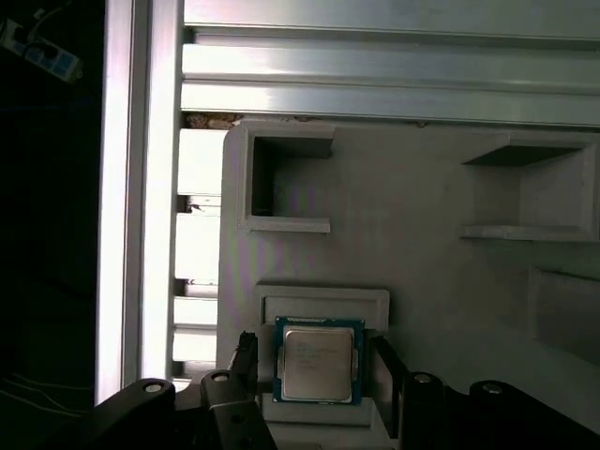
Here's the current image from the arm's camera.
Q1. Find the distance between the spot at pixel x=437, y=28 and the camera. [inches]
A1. It's about 6.8 inches away.

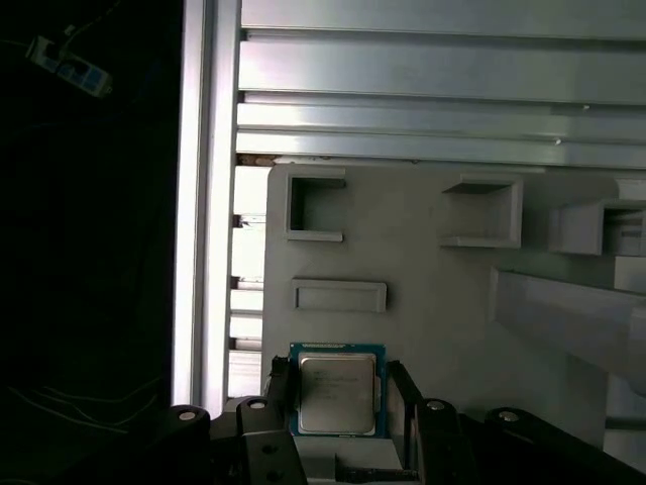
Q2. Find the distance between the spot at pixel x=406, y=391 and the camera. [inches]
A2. It's about 5.1 inches away.

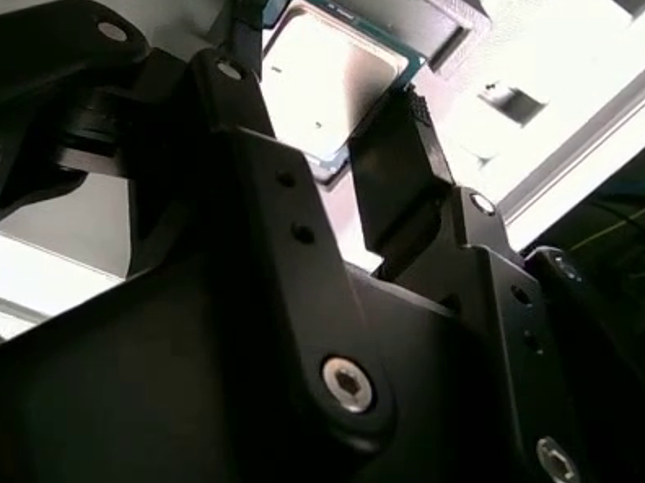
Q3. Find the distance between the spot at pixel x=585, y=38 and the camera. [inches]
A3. It's about 6.8 inches away.

